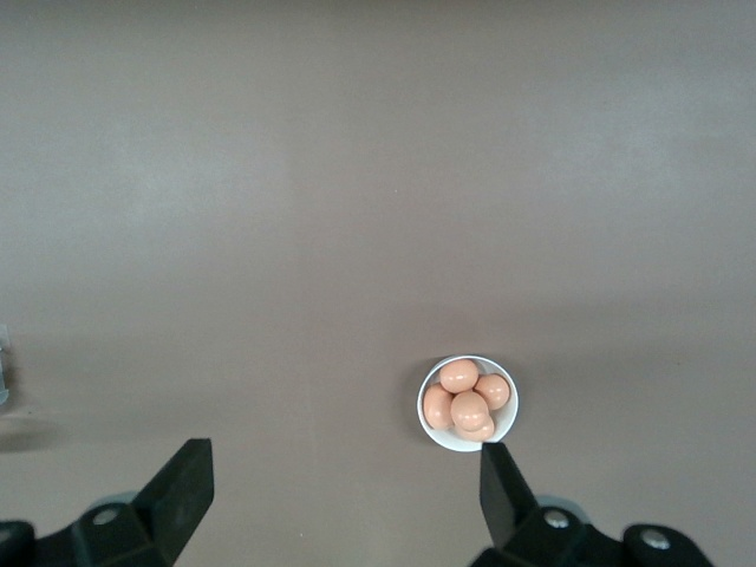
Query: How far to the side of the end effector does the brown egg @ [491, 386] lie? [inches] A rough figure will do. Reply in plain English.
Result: 6 inches to the right, roughly.
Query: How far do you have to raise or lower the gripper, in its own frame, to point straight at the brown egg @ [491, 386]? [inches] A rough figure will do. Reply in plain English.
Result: The TCP, moving up or down in the gripper frame to center on the brown egg @ [491, 386], needs to go 4 inches down.
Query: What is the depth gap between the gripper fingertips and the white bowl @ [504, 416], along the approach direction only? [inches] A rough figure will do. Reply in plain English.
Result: About 15 inches along the axis.
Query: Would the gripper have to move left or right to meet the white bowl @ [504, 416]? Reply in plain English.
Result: Right, that's it.
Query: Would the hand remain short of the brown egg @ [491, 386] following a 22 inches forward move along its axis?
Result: No.
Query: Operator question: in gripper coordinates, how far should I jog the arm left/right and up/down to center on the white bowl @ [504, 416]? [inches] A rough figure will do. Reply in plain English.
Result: It's 6 inches to the right and 6 inches down in the gripper's frame.
